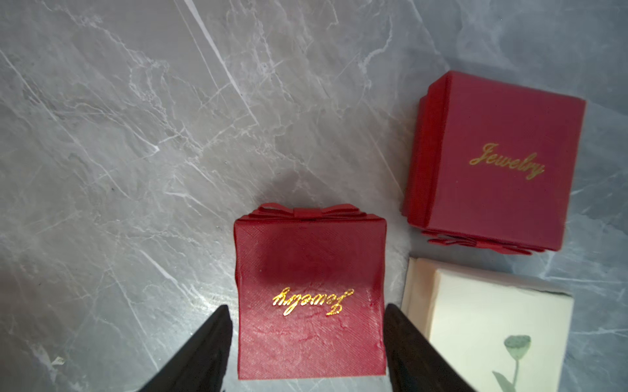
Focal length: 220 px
Q1. What is the projected distance from the fingertips to the red jewelry box at (x=311, y=305) along the approach direction?
A1. ~0.021 m.

